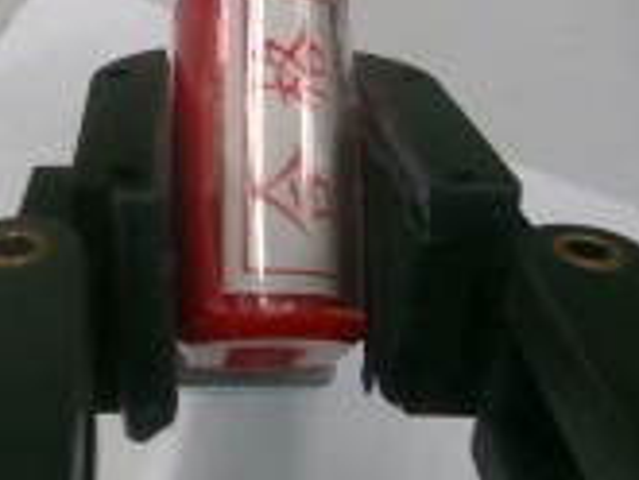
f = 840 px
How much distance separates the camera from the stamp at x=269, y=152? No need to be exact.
10 centimetres
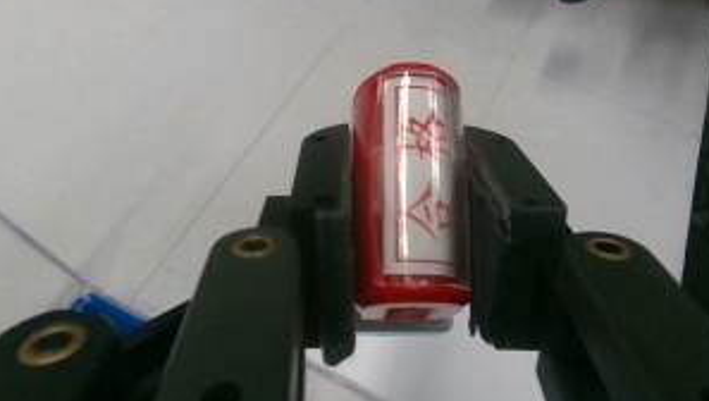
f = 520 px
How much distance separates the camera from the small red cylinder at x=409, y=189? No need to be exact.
10 centimetres
